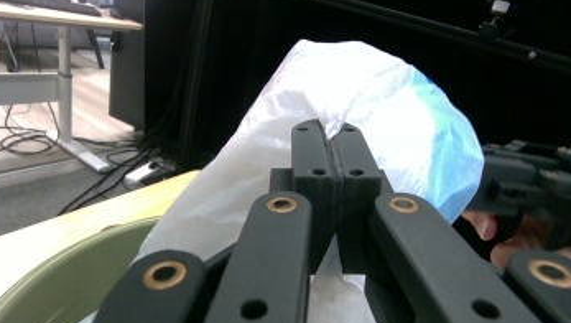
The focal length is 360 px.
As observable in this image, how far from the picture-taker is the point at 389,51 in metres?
1.211

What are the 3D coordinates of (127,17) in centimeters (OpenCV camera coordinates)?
(-74.4, -68.1, 171.2)

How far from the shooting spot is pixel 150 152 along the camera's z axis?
208.7 cm

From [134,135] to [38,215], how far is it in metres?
0.917

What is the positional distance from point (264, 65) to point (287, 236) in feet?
5.050

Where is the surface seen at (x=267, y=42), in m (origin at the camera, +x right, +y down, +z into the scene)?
(-0.074, -0.500, 1.502)

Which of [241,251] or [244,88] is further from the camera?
[244,88]

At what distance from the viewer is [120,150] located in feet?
6.783

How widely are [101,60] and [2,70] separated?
37.88 inches

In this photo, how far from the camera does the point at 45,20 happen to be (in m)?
1.305

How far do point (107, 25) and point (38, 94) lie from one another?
621mm

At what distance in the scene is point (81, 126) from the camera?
7.367 feet

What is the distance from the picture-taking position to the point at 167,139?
192.7 cm

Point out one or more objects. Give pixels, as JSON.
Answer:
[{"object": "film", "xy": [379, 104]}]

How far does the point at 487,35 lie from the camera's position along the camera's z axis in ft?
3.275

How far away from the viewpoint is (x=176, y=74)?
1.748 m

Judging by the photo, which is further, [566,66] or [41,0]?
[41,0]
